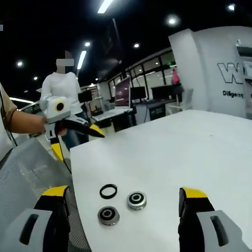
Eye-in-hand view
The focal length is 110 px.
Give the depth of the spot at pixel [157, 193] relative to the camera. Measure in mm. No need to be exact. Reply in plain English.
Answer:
I'd say 209 millimeters.
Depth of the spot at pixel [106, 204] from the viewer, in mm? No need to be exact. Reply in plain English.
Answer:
Close to 201 millimeters.
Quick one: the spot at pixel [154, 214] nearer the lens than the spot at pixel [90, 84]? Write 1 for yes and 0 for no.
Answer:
1
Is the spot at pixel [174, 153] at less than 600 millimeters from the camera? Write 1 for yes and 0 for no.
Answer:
1
